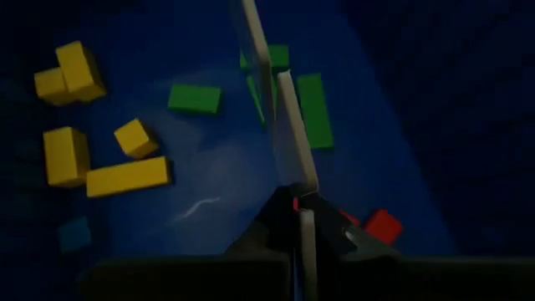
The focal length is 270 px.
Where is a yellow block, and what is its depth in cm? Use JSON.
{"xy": [65, 141], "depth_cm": 29.7}
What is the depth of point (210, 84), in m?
0.353
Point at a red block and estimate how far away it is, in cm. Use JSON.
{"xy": [383, 227], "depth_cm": 28.6}
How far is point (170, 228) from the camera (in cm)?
30.3
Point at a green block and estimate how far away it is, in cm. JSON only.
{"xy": [309, 82], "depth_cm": 33.7}
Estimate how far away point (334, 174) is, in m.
0.321
